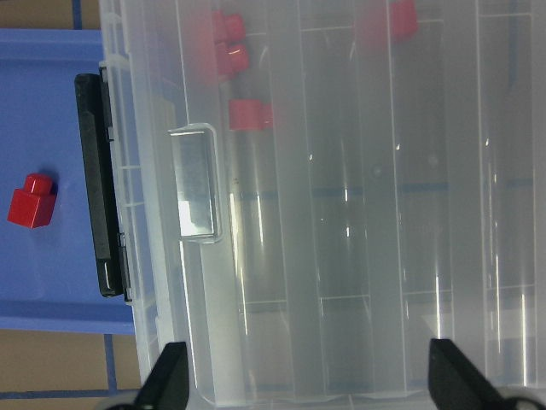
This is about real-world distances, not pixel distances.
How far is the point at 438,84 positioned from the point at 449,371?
0.38 m

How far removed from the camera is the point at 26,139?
45.4 cm

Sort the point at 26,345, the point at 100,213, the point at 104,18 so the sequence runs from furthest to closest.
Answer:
1. the point at 26,345
2. the point at 100,213
3. the point at 104,18

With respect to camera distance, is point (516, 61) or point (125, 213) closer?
point (125, 213)

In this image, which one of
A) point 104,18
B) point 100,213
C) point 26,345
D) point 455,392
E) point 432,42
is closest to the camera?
point 455,392

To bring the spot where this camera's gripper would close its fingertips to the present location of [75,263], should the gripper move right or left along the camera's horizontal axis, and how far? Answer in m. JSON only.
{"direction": "left", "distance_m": 0.248}

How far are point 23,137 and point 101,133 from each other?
21.7cm

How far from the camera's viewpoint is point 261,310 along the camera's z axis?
1.527 feet

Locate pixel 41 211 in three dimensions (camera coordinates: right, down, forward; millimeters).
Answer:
(-260, 5, 440)

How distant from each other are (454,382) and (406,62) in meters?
0.38

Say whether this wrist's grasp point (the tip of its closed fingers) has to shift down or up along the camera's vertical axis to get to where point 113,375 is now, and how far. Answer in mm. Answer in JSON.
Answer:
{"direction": "down", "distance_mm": 148}

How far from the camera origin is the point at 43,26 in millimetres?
440

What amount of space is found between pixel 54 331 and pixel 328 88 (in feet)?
1.41

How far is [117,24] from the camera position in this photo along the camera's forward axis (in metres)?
0.28

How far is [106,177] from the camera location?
0.31m

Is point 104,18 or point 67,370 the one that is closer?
point 104,18

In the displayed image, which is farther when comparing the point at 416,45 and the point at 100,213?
the point at 416,45

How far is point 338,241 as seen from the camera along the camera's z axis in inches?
17.94

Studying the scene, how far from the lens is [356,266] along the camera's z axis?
0.46 meters

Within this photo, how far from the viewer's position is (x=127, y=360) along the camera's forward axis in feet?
1.57

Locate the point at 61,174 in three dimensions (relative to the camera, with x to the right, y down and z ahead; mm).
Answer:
(-247, -37, 458)

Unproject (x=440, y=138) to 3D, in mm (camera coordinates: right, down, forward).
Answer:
(184, -76, 441)

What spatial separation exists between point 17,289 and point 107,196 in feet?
0.86

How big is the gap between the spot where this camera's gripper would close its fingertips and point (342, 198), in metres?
0.30

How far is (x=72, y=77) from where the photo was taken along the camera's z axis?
444 millimetres

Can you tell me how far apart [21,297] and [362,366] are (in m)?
0.41

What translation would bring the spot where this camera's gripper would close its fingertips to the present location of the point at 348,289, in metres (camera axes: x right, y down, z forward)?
(0.073, 0.040, 0.301)
